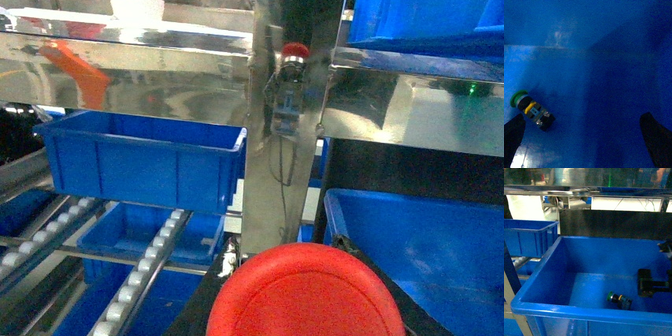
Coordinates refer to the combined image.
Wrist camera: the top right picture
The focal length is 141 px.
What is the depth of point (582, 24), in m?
0.26
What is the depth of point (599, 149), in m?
0.22
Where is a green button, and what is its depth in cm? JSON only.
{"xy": [532, 110], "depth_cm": 21.9}
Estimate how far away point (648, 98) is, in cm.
24.4
